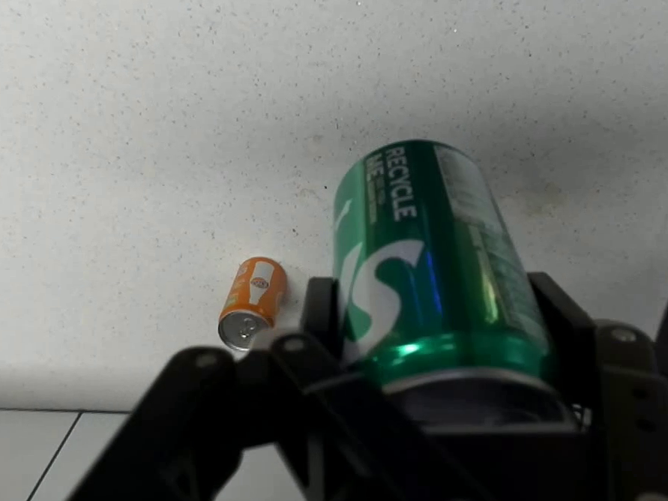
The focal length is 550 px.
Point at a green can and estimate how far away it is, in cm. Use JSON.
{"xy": [443, 328], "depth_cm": 11.7}
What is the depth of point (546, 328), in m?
0.14
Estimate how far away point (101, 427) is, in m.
0.75
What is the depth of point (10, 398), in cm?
76.4
